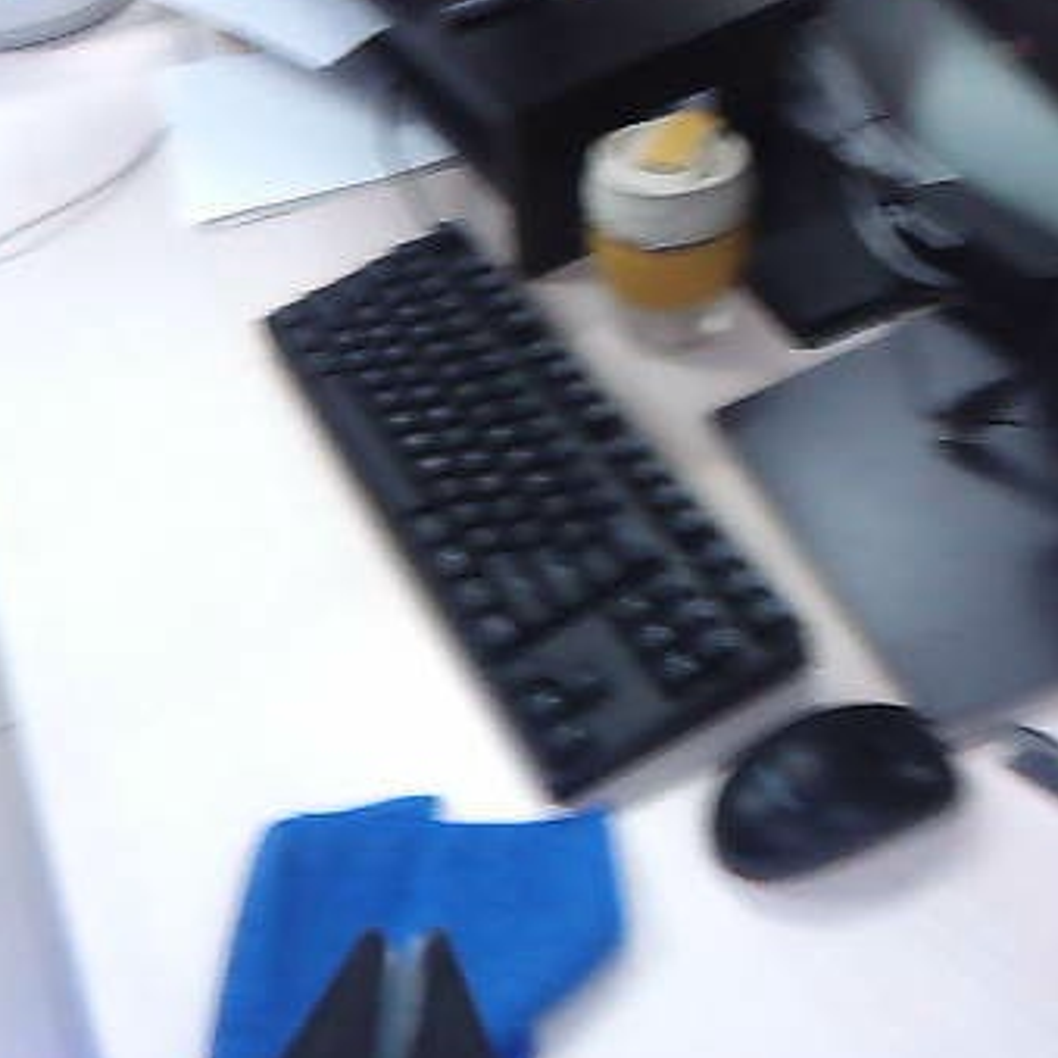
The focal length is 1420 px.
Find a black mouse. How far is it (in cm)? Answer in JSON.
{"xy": [850, 775], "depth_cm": 58.4}
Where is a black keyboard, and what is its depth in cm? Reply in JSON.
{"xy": [616, 622], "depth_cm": 64.9}
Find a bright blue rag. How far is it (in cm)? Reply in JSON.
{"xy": [525, 894], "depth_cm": 58.3}
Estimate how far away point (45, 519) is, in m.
0.765
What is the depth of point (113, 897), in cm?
60.9
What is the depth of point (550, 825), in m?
0.606
